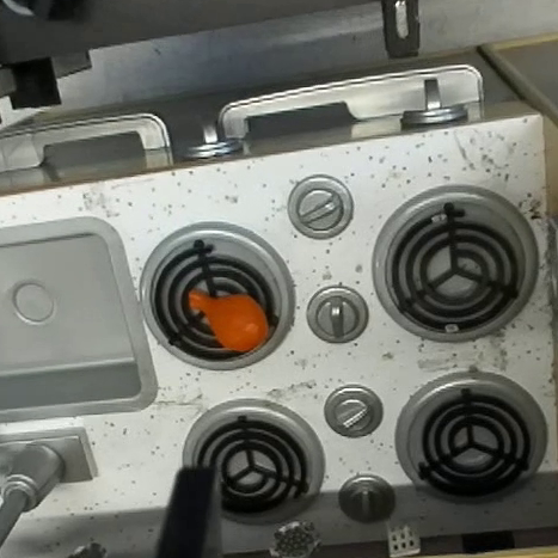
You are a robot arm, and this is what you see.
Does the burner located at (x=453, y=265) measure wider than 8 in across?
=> no
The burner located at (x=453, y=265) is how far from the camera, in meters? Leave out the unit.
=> 0.71
